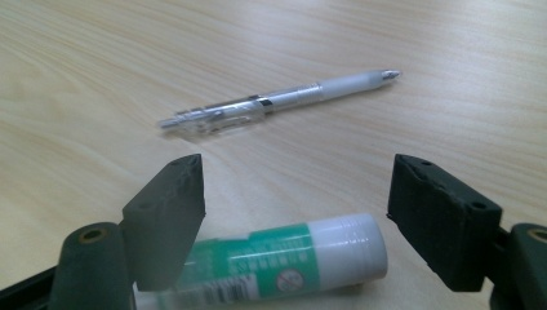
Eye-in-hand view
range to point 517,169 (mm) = 141
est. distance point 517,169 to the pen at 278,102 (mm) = 129
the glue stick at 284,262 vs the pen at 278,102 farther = pen
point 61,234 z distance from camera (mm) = 132
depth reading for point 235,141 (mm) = 158
